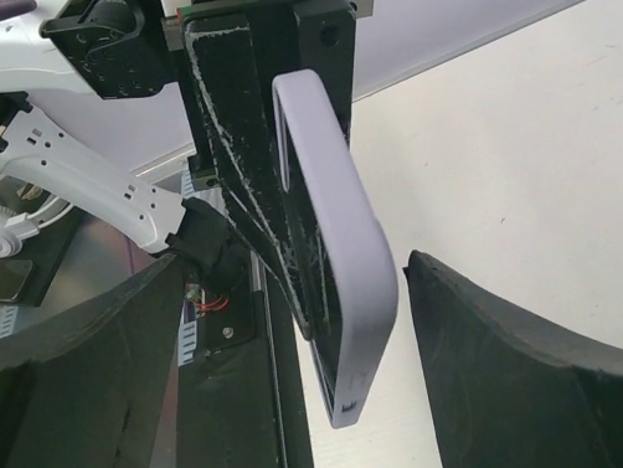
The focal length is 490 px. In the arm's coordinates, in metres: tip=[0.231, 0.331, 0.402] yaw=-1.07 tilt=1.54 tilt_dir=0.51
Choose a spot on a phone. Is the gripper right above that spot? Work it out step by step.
Phone: pixel (339, 262)
Going straight down, the gripper lands at: (473, 466)
Gap right in the picture ≈ 0.026 m (measured parallel to the ground, though from here the point appears left of the landing spot)
Gap up in the picture ≈ -0.027 m (measured parallel to the ground, though from here the point appears above the landing spot)
Picture right, in the arm's axes = (cos(yaw), sin(yaw)) = (cos(-1.07), sin(-1.07)) = (0.480, -0.877)
Picture up, in the arm's axes = (-sin(yaw), cos(yaw)) = (0.877, 0.480)
Move = gap right · picture right + gap up · picture up = 0.026 · (0.480, -0.877) + (-0.027) · (0.877, 0.480) = (-0.011, -0.036) m
New position = tip + move = (0.231, 0.331) + (-0.011, -0.036) = (0.220, 0.295) m
Length of the move = √((-0.011)² + (-0.036)²) = 0.038 m
Lined up (within 0.02 m)? 0.038 ≥ 0.02, so no
